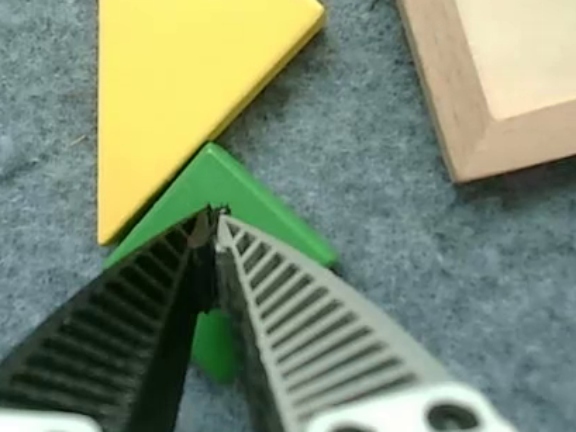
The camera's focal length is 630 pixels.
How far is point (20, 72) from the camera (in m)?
0.154
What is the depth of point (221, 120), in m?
0.135
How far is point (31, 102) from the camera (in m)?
0.152
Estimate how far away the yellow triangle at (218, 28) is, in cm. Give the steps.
Actual span ~ 4.8 cm
Edge pixels: (98, 28), (316, 29)
Apparent span = sqrt((316 - 98)**2 + (29 - 28)**2) = 218 px
Depth = focal length * actual span / apparent span = 630 * 4.8 / 218 = 13.9 cm
